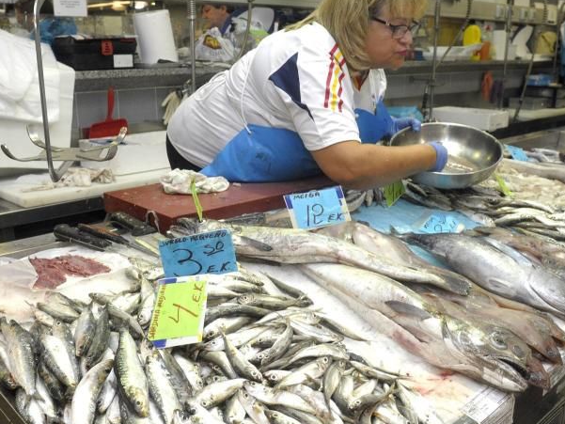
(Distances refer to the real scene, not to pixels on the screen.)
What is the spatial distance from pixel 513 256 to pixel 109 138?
2.83m

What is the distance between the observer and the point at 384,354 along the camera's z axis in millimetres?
1532

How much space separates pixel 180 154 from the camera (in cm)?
310

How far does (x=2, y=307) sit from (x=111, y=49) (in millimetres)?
2644

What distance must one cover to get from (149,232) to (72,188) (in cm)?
112

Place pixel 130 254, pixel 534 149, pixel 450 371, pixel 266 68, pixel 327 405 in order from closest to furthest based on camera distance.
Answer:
pixel 327 405
pixel 450 371
pixel 130 254
pixel 266 68
pixel 534 149

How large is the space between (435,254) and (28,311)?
1.20 metres

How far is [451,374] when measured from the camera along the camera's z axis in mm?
1460

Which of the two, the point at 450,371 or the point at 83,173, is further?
the point at 83,173

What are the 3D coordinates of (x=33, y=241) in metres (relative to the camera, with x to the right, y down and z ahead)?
(-0.87, 0.10, 2.23)

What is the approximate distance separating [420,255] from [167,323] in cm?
96

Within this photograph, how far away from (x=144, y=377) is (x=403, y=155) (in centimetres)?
148

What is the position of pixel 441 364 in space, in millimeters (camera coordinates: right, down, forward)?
(370, 355, 1463)

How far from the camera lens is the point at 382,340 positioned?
159 cm

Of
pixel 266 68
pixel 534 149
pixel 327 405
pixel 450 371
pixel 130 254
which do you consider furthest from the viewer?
pixel 534 149

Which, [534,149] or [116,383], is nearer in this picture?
[116,383]

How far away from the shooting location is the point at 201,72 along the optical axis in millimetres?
4416

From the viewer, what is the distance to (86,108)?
4219mm

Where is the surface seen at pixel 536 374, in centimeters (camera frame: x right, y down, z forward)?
(56, 36, 140)

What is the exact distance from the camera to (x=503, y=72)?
7468 mm

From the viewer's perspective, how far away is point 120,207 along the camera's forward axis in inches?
96.1

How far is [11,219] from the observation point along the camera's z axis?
9.74ft
